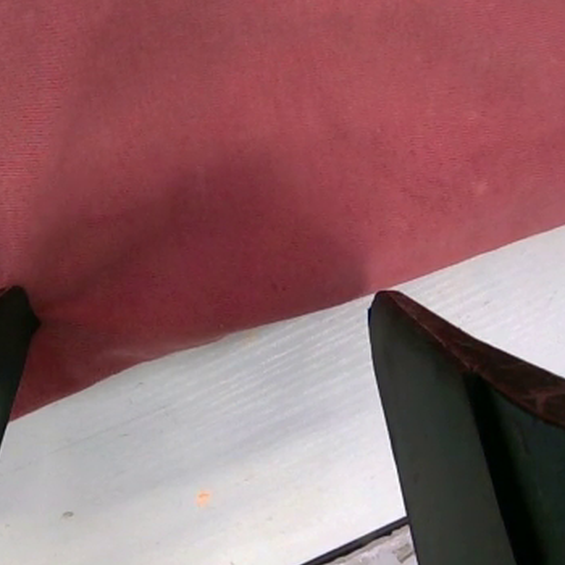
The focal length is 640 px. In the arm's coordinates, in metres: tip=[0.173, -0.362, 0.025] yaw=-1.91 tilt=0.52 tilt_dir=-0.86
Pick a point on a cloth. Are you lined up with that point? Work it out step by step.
Cloth: at (194, 89)
Spot straight below the gripper: (191, 298)
Gap right in the picture ≈ 0.003 m
Gap up in the picture ≈ 0.049 m
Picture right, in the arm's axes = (cos(yaw), sin(yaw)) = (cos(-1.91), sin(-1.91)) = (-0.333, -0.943)
Picture up, in the arm's axes = (-sin(yaw), cos(yaw)) = (0.943, -0.333)
Move = gap right * picture right + gap up * picture up = 0.003 * (-0.333, -0.943) + 0.049 * (0.943, -0.333) = (0.045, -0.019) m
New position = tip + move = (0.173, -0.362) + (0.045, -0.019) = (0.218, -0.381) m
Distance to move = sqrt(0.045^2 + (-0.019)^2) = 0.049 m
Lined up (within 0.02 m)? 0.049 >= 0.02, so no
